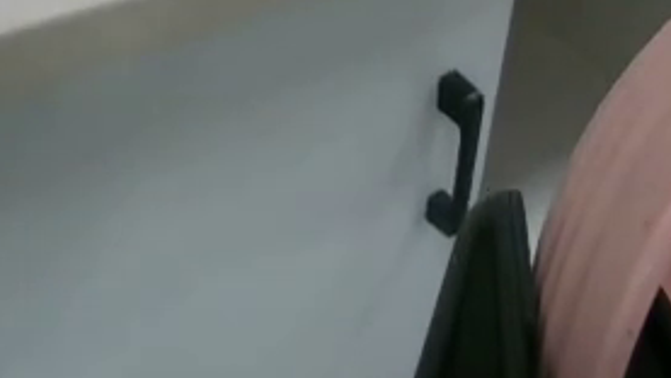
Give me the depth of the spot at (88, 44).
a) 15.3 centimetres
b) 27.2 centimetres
b
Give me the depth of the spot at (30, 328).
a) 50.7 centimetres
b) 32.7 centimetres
b
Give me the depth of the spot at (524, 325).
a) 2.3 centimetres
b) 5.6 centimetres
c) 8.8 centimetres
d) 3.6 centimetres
c
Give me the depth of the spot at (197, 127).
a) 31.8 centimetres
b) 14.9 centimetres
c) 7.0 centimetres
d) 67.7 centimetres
a
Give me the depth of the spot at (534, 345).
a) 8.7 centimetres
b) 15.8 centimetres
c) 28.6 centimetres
a
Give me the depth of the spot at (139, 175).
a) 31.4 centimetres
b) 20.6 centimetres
a
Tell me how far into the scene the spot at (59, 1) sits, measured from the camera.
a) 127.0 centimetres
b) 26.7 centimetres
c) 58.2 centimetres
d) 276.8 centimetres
b
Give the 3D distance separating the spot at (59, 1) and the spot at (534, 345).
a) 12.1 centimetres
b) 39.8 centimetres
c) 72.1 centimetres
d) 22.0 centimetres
d
